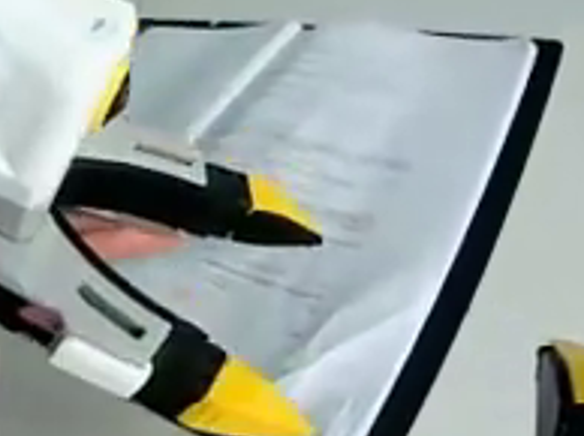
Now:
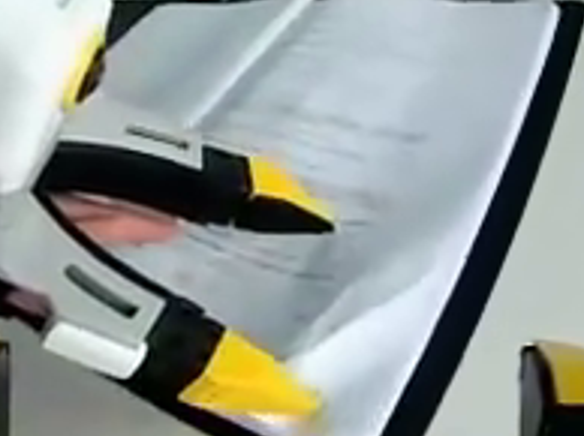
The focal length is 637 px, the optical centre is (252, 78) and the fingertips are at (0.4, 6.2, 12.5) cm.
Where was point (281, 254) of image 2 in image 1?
[272, 267]
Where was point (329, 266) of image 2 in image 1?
[318, 285]
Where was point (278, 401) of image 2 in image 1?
[273, 423]
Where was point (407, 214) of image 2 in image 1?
[391, 241]
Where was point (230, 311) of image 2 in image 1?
[228, 333]
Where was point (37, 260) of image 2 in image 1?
[50, 275]
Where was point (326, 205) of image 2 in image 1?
[318, 221]
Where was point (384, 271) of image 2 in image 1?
[368, 300]
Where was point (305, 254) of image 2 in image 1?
[295, 268]
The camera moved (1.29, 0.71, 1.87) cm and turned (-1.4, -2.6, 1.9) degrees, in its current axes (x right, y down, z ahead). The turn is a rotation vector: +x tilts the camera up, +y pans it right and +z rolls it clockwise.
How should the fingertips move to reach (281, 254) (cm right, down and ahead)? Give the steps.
Same point in image 1: (272, 267)
Lens distortion: small
Without the rotation = (272, 267) rotated by (1.4, 2.6, -1.9) degrees = (307, 249)
Shift in x = 307 - 281 = 26 px
Pixels from centre = 307 - 252 = 55 px
Depth = (focal length * move right - pixels from centre * move ahead) / shift = (637 * 1.29 - 55 * 1.87) / 26 = (821.73 - 102.85) / 26 = 718.88 / 26 = 27.6 cm
Right of the camera: about 1.3 cm
Down from the camera: about 7.8 cm
From the fingertips = (right, down, depth) - fingertips = (1.3, 7.8, 27.6) - (0.4, 6.2, 12.5) = (0.9, 1.6, 15.1) cm
Is that point where the fingertips would close? no
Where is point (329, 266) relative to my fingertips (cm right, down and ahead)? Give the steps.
Same point in image 1: (318, 285)
Lens distortion: small
Without the rotation = (318, 285) rotated by (1.4, 2.6, -1.9) degrees = (353, 266)
Shift in x = 353 - 329 = 24 px
Pixels from centre = 353 - 252 = 101 px
Depth = (focal length * move right - pixels from centre * move ahead) / shift = (637 * 1.29 - 101 * 1.87) / 24 = (821.73 - 188.87) / 24 = 632.86 / 24 = 26.4 cm
Right of the camera: about 3.3 cm
Down from the camera: about 8.1 cm
From the fingertips = (right, down, depth) - fingertips = (3.3, 8.1, 26.4) - (0.4, 6.2, 12.5) = (2.9, 1.9, 13.9) cm
Is that point where the fingertips would close? no
